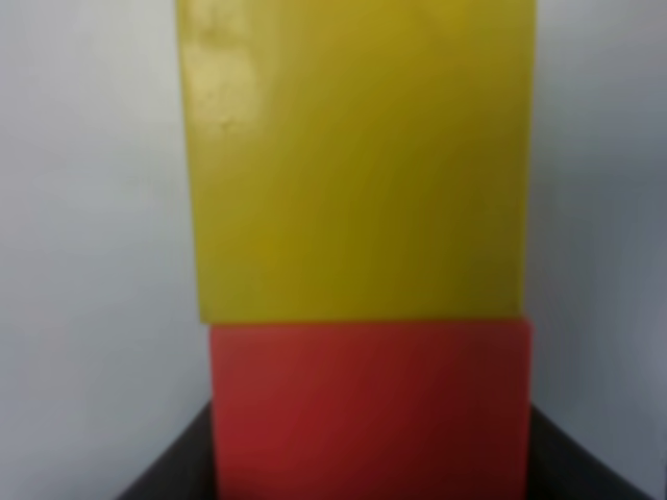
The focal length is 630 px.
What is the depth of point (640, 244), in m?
0.118
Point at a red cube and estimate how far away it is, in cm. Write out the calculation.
Pixel: (370, 400)
Opposite edges: (213, 409), (527, 409)
Apparent span = 527 - 213 = 314 px
Physical span ≈ 4.0 cm
Depth = focal length * physical span / apparent span = 630 * 4.0 / 314 = 8.0 cm
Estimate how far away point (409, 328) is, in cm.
7.8
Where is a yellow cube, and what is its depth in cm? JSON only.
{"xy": [360, 156], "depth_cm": 7.4}
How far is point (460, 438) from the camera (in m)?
0.082
